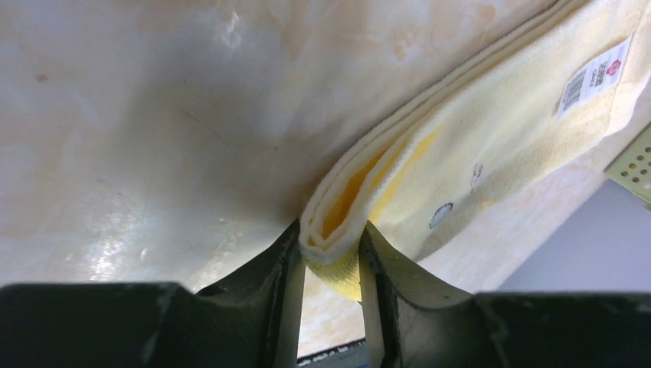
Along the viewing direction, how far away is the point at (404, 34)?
Roughly 11.5 centimeters.
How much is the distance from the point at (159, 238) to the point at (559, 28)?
Estimated: 18.7 centimeters.
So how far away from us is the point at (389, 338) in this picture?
I'd estimate 7.1 centimeters.
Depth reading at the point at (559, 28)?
Roughly 14.8 centimeters.
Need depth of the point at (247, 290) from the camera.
Looks like 7.1 centimeters.
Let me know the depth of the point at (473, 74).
That's 14.5 centimeters.
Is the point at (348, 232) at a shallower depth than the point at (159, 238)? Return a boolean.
False
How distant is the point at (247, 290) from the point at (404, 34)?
Around 9.7 centimeters, point to point.
